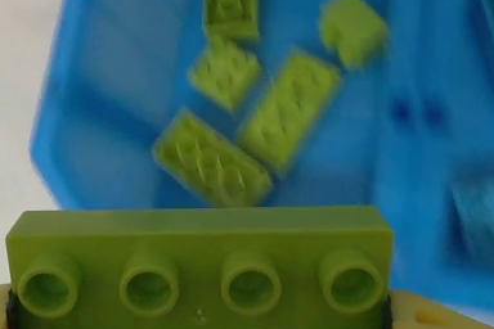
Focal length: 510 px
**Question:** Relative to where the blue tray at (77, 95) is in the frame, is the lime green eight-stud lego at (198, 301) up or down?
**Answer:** Down

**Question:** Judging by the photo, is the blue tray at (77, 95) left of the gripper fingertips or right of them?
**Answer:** Left

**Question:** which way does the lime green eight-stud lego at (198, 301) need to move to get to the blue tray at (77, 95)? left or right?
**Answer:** Left

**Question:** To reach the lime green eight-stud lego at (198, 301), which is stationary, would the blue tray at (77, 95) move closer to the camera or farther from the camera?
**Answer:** Closer

